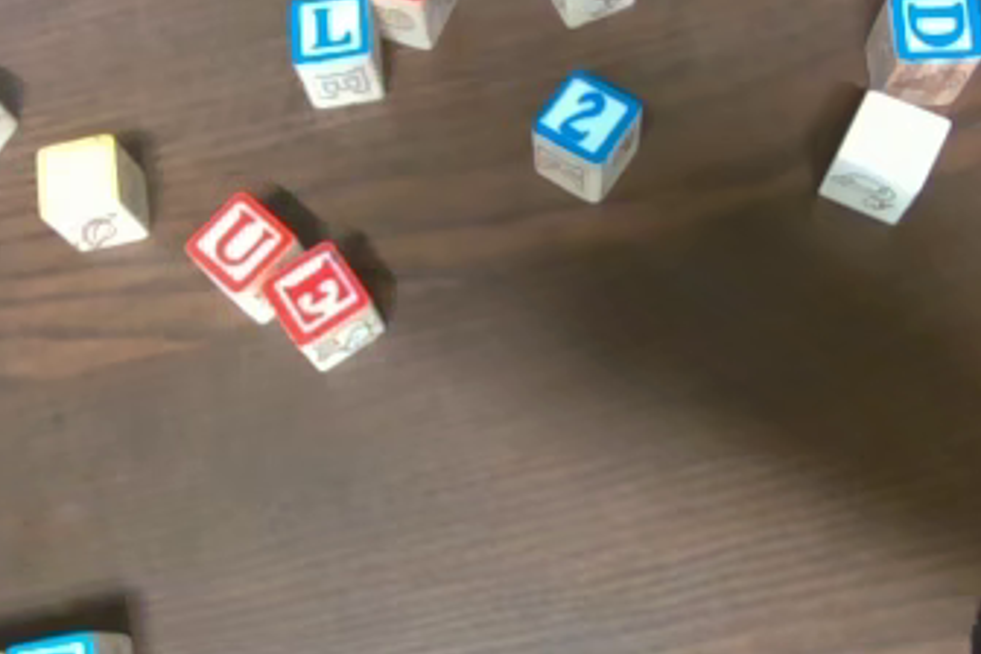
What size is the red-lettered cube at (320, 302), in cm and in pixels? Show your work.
Real size ~ 4.0 cm
Edge pixels: (292, 260), (353, 352)
Apparent size = sqrt((353 - 292)**2 + (352 - 260)**2) = 110 px
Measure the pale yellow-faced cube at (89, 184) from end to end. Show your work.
Real size ~ 4.0 cm
Edge pixels: (81, 141), (103, 247)
Apparent size = sqrt((103 - 81)**2 + (247 - 141)**2) = 108 px
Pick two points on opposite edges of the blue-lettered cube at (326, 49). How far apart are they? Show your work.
Real size ~ 3.3 cm
Edge pixels: (292, 56), (378, 41)
Apparent size = sqrt((378 - 292)**2 + (56 - 41)**2) = 87 px
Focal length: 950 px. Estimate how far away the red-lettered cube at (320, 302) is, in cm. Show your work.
Distance = focal length * real size / apparent size = 950 * 4.0 / 110 = 34.5 cm
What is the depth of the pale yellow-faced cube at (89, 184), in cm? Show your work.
Distance = focal length * real size / apparent size = 950 * 4.0 / 108 = 35.2 cm
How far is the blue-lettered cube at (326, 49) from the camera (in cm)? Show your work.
Distance = focal length * real size / apparent size = 950 * 3.3 / 87 = 36.0 cm
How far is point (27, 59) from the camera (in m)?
0.405
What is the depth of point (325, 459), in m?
0.347
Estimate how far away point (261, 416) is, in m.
0.353
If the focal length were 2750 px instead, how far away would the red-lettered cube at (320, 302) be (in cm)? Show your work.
Distance = focal length * real size / apparent size = 2750 * 4.0 / 110 = 100.0 cm
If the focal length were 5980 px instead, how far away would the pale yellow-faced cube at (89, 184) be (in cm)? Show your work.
Distance = focal length * real size / apparent size = 5980 * 4.0 / 108 = 221.5 cm
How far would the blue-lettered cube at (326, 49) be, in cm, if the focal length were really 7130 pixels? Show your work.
Distance = focal length * real size / apparent size = 7130 * 3.3 / 87 = 270.4 cm
